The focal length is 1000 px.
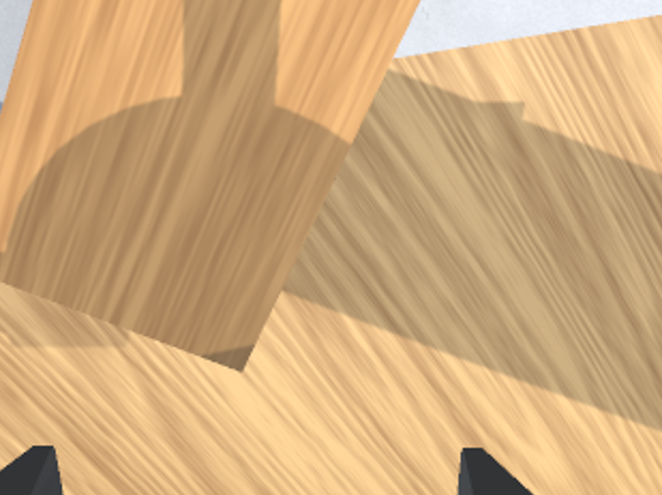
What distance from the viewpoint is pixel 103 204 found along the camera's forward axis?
188 millimetres

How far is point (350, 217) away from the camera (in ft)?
0.925

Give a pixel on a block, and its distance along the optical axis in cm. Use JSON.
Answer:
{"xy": [193, 69], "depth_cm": 17.8}

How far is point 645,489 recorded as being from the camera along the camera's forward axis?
1.058 feet

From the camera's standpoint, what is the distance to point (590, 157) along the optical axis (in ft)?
0.904

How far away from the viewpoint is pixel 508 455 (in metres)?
0.316

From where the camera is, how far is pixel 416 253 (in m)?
0.287

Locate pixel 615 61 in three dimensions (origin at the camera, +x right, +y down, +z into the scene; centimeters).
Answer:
(7.3, -4.7, 26.5)

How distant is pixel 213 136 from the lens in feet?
0.600

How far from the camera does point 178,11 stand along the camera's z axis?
17.4cm
